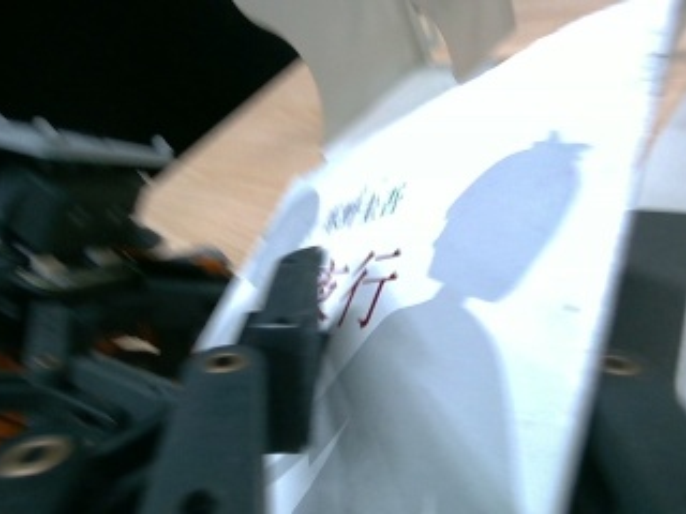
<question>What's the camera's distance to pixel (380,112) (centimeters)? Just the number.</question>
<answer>38.1</answer>
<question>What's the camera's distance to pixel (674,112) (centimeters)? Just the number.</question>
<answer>22.6</answer>
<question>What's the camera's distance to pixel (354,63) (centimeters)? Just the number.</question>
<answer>36.8</answer>
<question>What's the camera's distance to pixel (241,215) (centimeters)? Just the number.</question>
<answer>37.6</answer>
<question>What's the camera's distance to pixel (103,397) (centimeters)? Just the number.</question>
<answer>10.0</answer>
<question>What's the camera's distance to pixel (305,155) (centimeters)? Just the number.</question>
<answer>39.7</answer>
